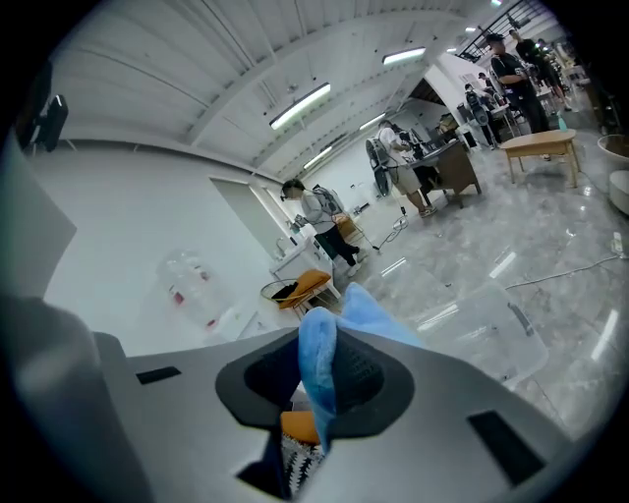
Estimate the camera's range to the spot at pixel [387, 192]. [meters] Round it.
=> The depth is 2.07 meters.
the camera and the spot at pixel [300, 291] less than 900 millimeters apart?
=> No
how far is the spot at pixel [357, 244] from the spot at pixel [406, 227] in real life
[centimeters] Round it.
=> About 112 centimeters, straight-line.
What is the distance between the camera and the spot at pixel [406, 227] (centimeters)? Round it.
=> That's 221 centimeters.
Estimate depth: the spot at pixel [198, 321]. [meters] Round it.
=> That's 0.70 meters.
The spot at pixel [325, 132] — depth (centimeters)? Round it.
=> Estimated at 397 centimeters.
